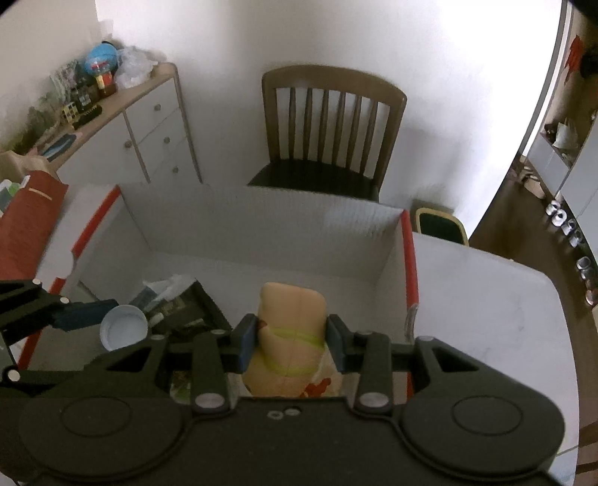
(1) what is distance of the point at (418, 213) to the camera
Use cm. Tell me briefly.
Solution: In this image, the depth of the point at (418, 213) is roughly 102.2 cm.
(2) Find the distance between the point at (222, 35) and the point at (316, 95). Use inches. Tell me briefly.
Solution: The real-world distance between the point at (222, 35) and the point at (316, 95) is approximately 15.1 in.
